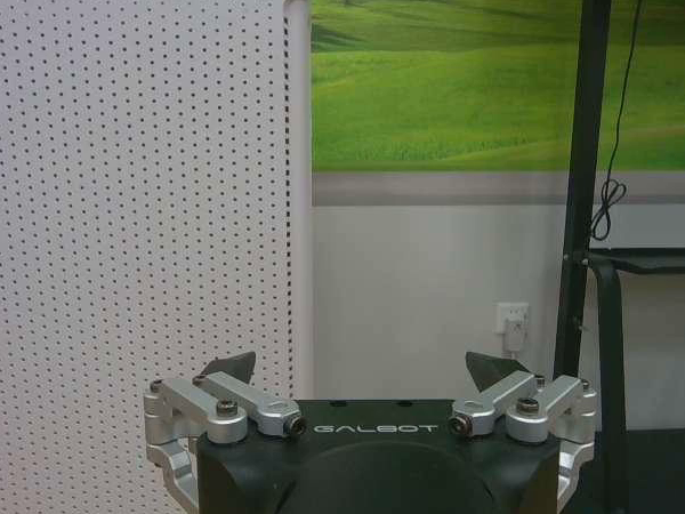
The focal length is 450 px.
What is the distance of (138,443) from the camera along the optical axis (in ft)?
2.084

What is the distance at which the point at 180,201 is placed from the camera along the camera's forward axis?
1.934 feet

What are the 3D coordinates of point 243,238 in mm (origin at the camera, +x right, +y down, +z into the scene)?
(-132, -25, 601)

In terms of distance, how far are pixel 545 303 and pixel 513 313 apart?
0.091 m

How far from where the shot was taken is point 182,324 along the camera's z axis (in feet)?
2.020

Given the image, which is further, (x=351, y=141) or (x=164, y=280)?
(x=351, y=141)

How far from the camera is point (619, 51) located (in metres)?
1.080

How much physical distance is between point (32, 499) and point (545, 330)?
1137 mm

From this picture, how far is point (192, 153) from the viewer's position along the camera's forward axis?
1.907 feet

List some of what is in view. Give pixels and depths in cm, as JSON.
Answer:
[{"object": "white perforated air purifier", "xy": [130, 240], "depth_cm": 59.5}, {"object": "wall outlet", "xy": [514, 316], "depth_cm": 116.3}]

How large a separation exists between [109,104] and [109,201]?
0.124 metres

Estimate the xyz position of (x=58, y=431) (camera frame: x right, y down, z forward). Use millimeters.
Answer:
(-406, 250, 634)

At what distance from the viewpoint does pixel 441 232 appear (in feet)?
3.731

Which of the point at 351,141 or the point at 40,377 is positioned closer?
the point at 40,377

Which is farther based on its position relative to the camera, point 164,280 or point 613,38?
point 613,38

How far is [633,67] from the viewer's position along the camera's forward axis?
3.569 ft

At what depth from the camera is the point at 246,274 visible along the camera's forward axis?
23.97 inches

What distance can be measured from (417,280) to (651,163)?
2.146 ft
